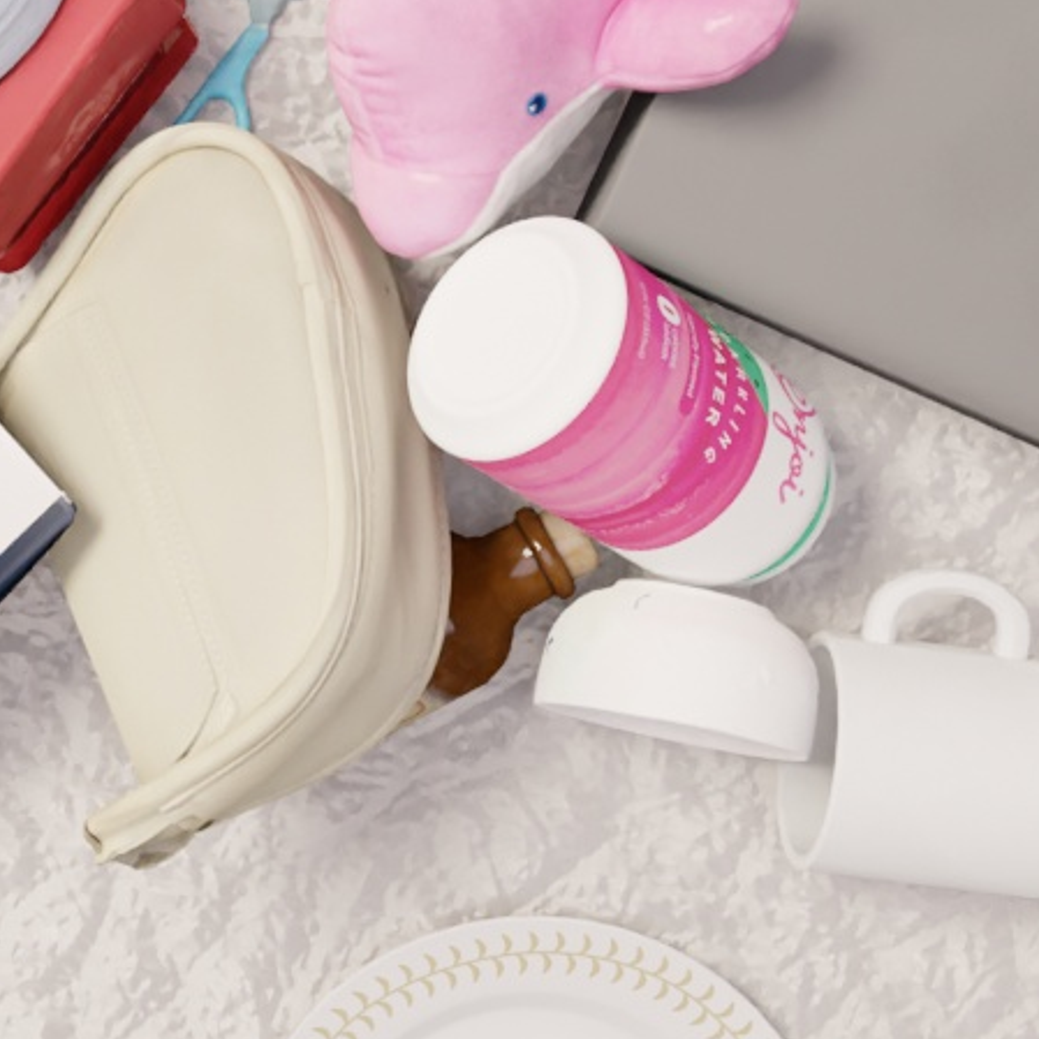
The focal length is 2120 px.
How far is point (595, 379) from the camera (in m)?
0.712
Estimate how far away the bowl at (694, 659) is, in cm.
79.9
